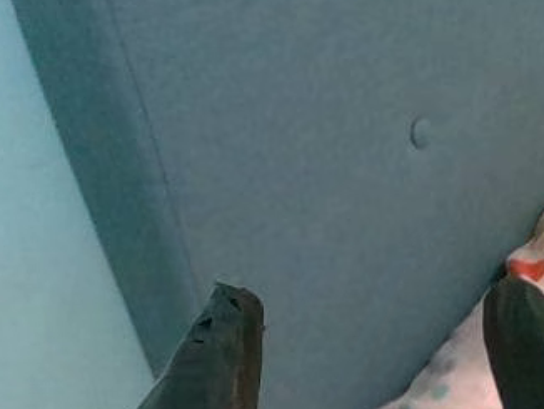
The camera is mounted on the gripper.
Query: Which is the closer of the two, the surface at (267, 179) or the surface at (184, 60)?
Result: The surface at (184, 60).
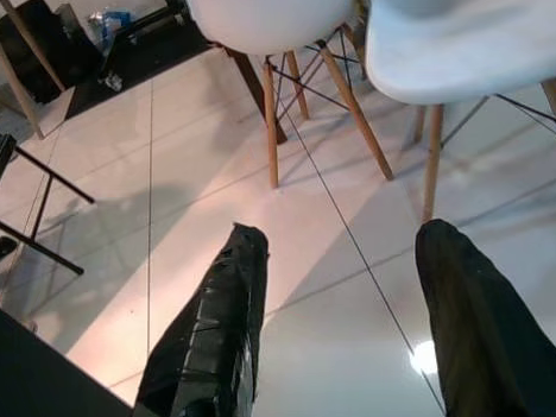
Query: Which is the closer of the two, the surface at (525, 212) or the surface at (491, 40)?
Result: The surface at (491, 40).
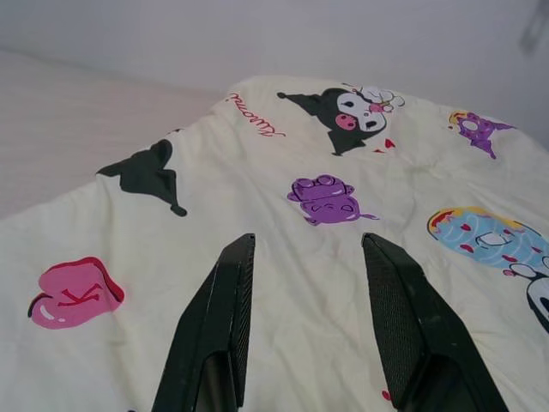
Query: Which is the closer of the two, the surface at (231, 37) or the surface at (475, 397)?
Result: The surface at (475, 397).
